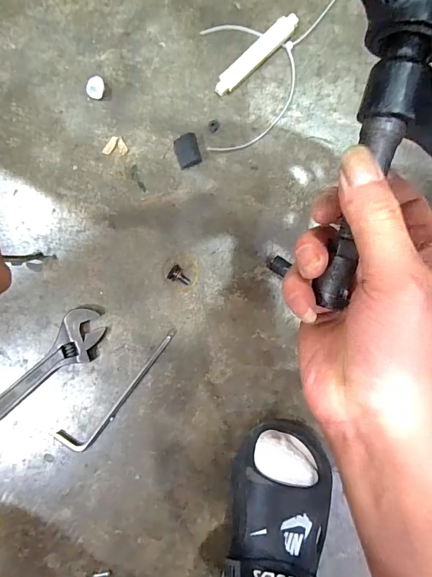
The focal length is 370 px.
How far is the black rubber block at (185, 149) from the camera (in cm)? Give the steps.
Edges: (181, 135), (192, 167)
True size ≈ 4.1 cm
Size in pixels = √((192 - 181)² + (167 - 135)²) = 34 px
Depth = focal length × true size / size in pixels = 370 × 4.1 / 34 = 44.6 cm
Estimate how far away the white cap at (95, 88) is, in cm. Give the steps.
Edges: (96, 75), (96, 100)
True size ≈ 3.0 cm
Size in pixels = 100 - 75 = 25 px
Depth = focal length × true size / size in pixels = 370 × 3.0 / 25 = 44.4 cm
